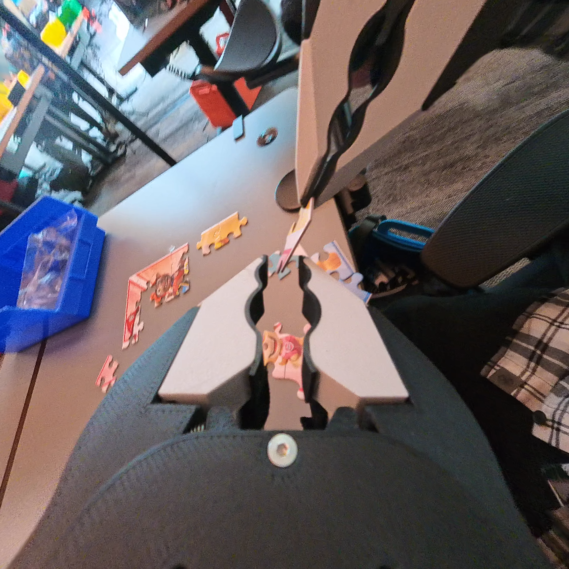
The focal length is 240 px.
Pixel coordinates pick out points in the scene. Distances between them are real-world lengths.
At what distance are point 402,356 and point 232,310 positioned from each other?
0.061 m

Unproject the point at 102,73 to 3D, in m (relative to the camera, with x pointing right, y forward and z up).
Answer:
(-2.157, 2.823, 2.497)

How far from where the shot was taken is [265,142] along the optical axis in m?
0.345

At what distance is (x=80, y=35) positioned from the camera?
2.403m

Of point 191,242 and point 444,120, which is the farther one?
point 444,120

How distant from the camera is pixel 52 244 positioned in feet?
1.373

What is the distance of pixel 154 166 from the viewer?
2126 mm

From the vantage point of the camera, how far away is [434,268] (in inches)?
11.04

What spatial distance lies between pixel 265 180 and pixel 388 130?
0.233m

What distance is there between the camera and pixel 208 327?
0.085m

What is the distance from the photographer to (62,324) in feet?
1.332

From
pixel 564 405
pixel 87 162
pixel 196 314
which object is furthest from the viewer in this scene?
pixel 87 162

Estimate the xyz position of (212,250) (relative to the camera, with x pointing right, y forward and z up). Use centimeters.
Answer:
(-9.9, 32.5, 4.6)

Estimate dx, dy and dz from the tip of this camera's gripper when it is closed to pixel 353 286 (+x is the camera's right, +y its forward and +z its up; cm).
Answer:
(6.2, 6.6, -1.7)

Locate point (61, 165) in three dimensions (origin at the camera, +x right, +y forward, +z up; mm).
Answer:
(-2352, 2518, 1258)

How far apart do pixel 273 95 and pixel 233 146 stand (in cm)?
165.6

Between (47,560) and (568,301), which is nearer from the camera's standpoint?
(47,560)

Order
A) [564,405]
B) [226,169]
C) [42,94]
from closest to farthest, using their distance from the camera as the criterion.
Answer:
[564,405], [226,169], [42,94]

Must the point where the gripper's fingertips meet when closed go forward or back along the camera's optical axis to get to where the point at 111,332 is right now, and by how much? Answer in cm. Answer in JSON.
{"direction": "forward", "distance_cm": 21.7}

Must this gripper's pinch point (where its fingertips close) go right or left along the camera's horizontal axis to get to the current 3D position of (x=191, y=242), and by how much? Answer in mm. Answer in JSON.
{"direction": "left", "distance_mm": 136}

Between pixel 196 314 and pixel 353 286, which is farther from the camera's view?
pixel 353 286

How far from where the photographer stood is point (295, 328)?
23.1 centimetres

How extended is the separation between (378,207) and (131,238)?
3.111 feet

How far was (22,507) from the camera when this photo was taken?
0.329m

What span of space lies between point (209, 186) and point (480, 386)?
43.6 centimetres

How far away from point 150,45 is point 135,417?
1.550 metres

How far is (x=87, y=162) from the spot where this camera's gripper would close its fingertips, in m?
3.754
